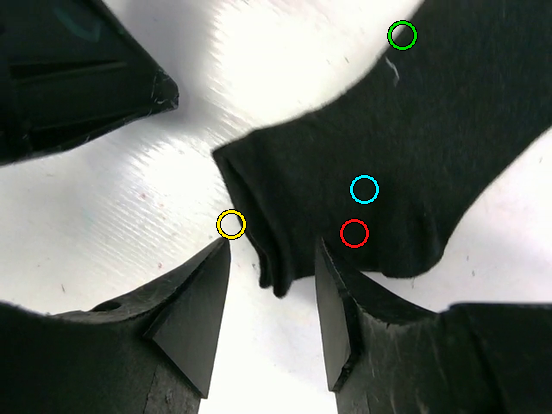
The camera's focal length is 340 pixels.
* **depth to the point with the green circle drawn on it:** 6.5 inches
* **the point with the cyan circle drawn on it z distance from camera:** 6.9 inches
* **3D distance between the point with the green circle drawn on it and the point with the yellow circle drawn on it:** 5.2 inches
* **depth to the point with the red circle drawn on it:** 7.1 inches
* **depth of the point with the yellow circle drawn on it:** 7.6 inches
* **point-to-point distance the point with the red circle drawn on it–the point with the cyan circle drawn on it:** 0.9 inches
